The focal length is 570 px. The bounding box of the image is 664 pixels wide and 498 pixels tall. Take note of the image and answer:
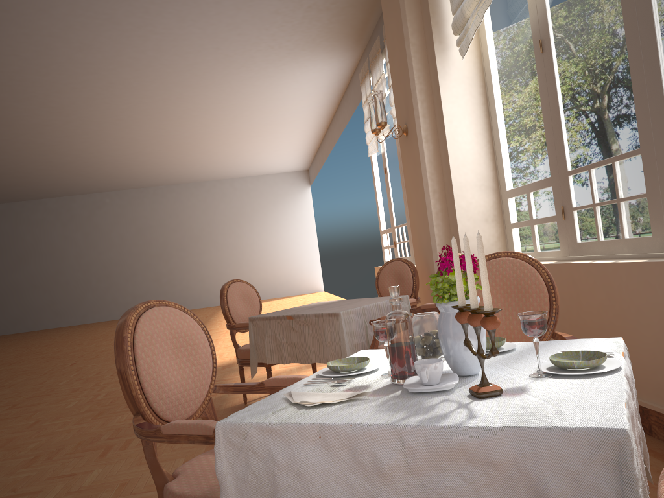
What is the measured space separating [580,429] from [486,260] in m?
1.39

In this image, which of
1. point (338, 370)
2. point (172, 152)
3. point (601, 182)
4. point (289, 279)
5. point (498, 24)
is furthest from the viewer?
point (289, 279)

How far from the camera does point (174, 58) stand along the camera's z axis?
7867 mm

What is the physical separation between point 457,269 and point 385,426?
0.37 meters

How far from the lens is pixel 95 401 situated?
16.8 feet

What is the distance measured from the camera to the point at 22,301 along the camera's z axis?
693 inches

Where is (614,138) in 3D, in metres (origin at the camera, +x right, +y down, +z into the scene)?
(1.40, -0.58, 2.86)

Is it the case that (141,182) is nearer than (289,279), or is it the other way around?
(141,182)

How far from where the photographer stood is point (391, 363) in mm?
1328

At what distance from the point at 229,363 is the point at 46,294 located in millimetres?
13711

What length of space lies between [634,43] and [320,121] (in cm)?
1020

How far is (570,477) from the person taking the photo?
2.93 ft

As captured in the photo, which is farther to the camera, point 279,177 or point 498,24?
point 279,177

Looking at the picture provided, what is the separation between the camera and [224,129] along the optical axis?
1210 cm

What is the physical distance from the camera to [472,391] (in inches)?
44.7

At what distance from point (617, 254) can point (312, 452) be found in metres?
2.40

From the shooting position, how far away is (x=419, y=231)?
4684 millimetres

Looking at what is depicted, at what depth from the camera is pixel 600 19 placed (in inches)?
112

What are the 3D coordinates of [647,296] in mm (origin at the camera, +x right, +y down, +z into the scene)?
(1383, 175, 2521)

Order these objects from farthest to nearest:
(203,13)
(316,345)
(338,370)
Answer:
(203,13) → (316,345) → (338,370)

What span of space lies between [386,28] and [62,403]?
441 centimetres

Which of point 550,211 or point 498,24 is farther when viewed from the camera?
point 498,24

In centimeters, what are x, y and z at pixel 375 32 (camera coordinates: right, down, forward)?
(58, -301, 773)
